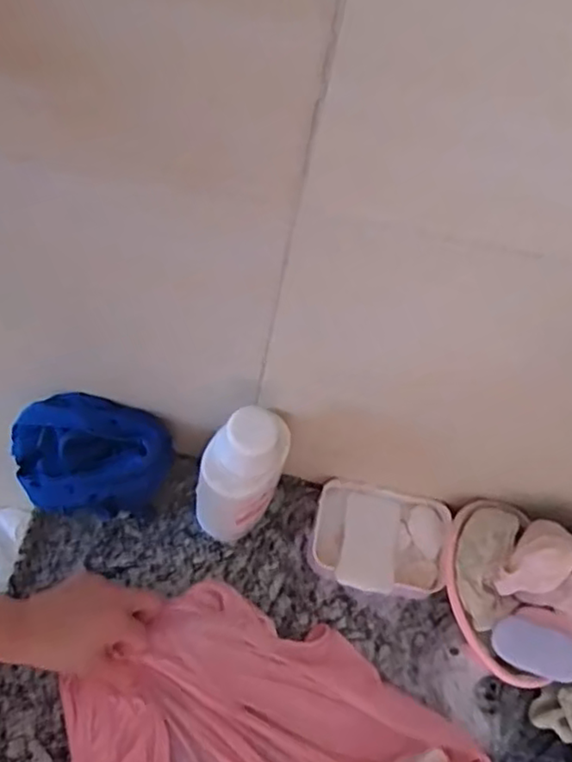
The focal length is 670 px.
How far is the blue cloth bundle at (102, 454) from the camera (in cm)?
62.0
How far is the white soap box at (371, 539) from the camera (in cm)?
63.7
